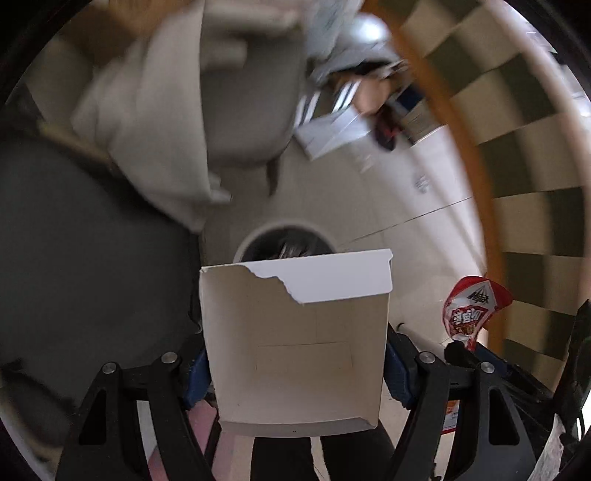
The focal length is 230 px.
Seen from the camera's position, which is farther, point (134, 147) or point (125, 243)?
point (125, 243)

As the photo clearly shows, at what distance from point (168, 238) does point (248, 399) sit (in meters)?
0.496

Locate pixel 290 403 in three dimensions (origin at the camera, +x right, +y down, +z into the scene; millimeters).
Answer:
(-3, 76, 95)

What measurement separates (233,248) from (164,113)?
532mm

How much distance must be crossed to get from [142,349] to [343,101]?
90.9 cm

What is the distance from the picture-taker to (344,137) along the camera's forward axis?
28.55 inches

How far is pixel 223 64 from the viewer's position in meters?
0.275

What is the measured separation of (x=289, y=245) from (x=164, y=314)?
36.3cm

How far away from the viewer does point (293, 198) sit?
2.392 ft

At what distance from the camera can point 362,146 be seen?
2.459ft

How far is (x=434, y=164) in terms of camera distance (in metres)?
0.789

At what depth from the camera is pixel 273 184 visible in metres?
0.576

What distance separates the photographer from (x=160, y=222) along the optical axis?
1.456ft

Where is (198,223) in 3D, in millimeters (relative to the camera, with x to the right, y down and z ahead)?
(-295, -81, 635)

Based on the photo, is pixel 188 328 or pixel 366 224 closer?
pixel 188 328

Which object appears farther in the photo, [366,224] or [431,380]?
[366,224]

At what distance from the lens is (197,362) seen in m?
0.074

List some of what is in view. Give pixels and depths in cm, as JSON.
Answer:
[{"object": "torn box", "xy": [296, 333], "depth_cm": 15.3}, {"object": "draped chair", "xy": [207, 104], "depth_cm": 28.2}, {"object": "bin", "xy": [286, 241], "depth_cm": 57.7}]
